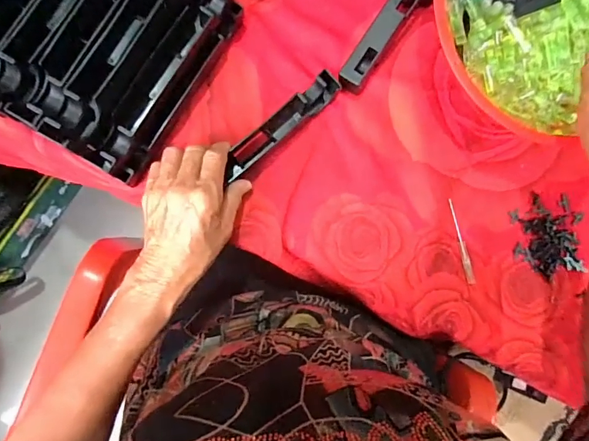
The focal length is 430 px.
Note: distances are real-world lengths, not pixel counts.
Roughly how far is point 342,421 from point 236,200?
0.665 feet

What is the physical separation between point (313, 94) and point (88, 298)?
0.975 feet

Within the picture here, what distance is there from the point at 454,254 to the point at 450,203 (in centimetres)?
5.4

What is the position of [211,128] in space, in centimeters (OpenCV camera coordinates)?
(-8.1, -8.9, 41.2)

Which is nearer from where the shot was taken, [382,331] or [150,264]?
[150,264]

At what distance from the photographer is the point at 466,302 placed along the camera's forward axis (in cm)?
44.2

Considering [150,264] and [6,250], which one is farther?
[6,250]

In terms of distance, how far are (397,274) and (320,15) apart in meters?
0.277

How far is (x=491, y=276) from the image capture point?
0.448 metres

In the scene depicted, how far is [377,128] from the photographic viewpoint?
1.419 feet

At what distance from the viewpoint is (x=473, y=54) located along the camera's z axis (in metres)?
0.409

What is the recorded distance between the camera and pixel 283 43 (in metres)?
0.425

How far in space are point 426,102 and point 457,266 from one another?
173 mm

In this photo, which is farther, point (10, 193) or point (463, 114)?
point (10, 193)

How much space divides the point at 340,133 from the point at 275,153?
0.070 metres

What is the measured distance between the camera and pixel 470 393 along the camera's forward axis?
1.525ft

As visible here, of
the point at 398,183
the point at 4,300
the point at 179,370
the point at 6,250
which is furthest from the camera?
the point at 4,300

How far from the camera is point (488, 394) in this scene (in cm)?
46.4

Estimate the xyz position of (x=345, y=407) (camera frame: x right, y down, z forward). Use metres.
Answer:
(0.031, 0.114, 0.260)

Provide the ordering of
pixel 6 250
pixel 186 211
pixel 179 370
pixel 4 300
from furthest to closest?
pixel 4 300, pixel 6 250, pixel 179 370, pixel 186 211

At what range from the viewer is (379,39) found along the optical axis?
1.316 feet

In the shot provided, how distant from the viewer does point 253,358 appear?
0.330m

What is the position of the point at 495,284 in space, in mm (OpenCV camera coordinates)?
(211, 68, 448)
